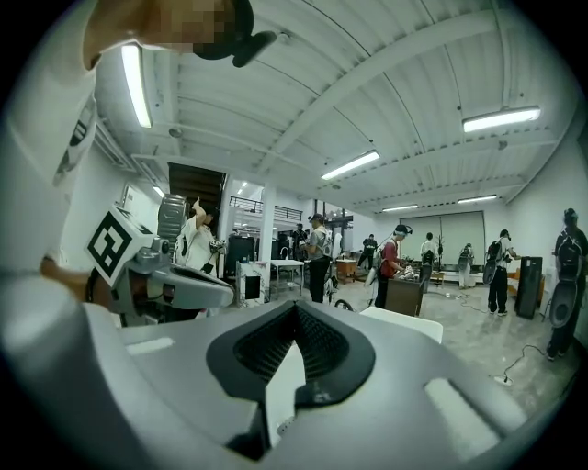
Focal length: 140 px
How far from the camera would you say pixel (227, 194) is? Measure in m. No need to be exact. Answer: 2.8
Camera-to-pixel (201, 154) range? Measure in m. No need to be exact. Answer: 2.2
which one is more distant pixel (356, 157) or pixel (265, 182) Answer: pixel (265, 182)
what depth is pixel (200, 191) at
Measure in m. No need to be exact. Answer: 2.9
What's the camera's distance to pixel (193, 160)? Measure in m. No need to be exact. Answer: 2.1
